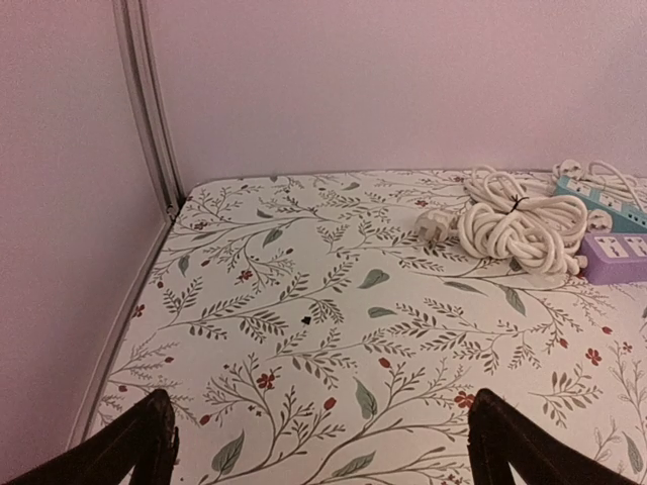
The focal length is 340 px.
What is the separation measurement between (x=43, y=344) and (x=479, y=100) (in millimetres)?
552

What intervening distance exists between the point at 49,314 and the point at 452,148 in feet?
1.663

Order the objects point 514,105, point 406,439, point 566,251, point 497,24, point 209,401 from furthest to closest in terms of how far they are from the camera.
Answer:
point 514,105
point 497,24
point 566,251
point 209,401
point 406,439

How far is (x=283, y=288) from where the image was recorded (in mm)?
298

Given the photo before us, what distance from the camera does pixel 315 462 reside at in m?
0.178

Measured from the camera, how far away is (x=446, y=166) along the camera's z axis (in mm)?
466

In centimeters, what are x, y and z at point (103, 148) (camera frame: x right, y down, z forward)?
(-23.4, -9.7, 31.5)

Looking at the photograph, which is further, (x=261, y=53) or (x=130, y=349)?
(x=261, y=53)

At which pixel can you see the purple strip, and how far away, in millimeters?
(617, 258), 258 millimeters

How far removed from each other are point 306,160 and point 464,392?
13.69 inches

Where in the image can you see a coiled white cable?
[521, 227]

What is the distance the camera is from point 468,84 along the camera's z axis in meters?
0.394

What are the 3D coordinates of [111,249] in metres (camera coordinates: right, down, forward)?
(-0.228, 0.013, 0.331)

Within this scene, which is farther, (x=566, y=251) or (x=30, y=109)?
(x=566, y=251)

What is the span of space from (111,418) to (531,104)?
592mm

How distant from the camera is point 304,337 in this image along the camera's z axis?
255 millimetres

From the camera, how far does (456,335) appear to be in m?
0.248

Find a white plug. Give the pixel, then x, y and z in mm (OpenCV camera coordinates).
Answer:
(434, 225), at (110, -11, 322)

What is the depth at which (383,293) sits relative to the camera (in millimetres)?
289

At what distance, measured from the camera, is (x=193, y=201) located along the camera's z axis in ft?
1.391
